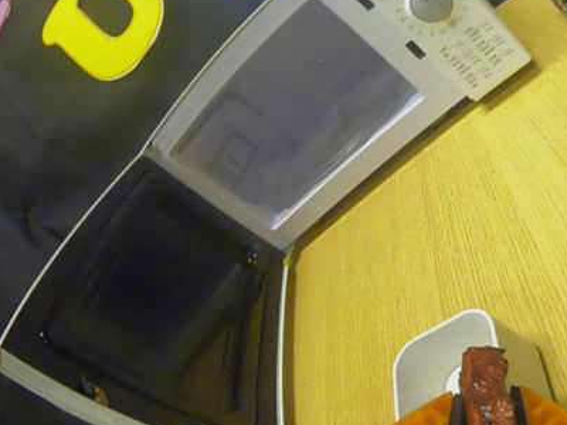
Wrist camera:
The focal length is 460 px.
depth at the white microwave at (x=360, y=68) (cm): 44.2
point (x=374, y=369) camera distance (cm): 33.0
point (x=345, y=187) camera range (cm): 50.8
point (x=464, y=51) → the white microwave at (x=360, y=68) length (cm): 10.6
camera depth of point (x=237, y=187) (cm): 55.3
